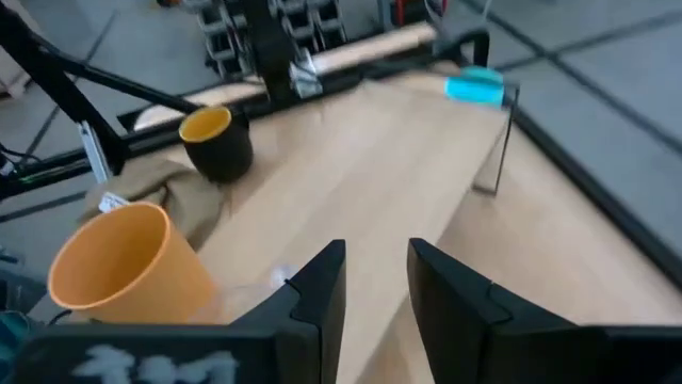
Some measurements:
In standard image coordinates, where y grows downward, which of the dark mug or the plain orange plastic cup has the smaller y value? Return JSON. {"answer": "the dark mug"}
If this photo were turned upside down, which would then appear higher in it: the dark mug or the plain orange plastic cup? Return JSON. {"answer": "the plain orange plastic cup"}
When rendering a z-buffer whose values increase with distance from the camera, which has the smaller value, the dark mug or the plain orange plastic cup? Return JSON. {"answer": "the plain orange plastic cup"}
Right or left: which direction should I push the plain orange plastic cup to close its gap with the photo's centre line? Return JSON. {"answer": "right"}
